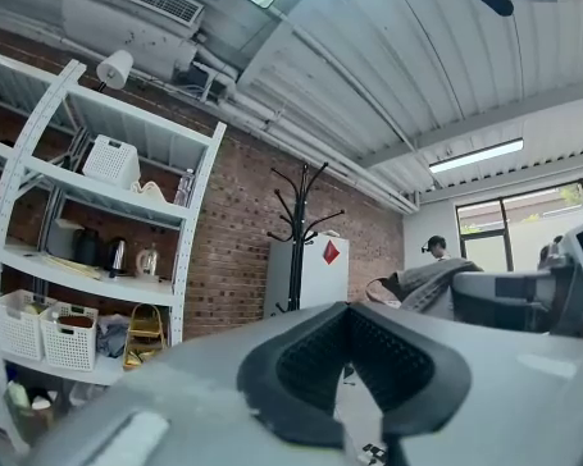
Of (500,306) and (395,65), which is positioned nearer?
(500,306)

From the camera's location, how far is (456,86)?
1.003m

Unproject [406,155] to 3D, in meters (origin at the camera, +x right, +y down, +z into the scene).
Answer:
(1.394, -0.936, 1.938)

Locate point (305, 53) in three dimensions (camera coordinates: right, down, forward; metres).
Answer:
(0.042, -1.460, 1.171)

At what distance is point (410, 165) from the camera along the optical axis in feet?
7.935

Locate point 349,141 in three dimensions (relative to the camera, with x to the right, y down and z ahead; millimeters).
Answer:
(714, -1177, 2200)

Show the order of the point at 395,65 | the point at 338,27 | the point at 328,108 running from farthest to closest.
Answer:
the point at 328,108 → the point at 395,65 → the point at 338,27

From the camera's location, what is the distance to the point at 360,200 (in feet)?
9.226

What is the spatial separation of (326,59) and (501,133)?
2.293m

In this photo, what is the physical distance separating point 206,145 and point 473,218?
4.117 metres

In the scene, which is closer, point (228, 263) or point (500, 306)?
point (500, 306)

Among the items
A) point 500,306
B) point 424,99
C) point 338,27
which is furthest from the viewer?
point 424,99

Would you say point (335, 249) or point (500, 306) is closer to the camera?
point (500, 306)

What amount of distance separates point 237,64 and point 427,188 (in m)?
3.625

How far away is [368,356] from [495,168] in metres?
3.768

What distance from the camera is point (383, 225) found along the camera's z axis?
3114 millimetres

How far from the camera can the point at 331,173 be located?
248.1 centimetres

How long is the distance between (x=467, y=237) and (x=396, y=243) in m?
1.383

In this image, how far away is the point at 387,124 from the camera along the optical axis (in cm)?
176.0

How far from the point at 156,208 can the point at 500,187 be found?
4.413m

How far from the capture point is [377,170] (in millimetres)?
2747

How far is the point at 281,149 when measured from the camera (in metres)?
2.071

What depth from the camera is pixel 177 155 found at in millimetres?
1192
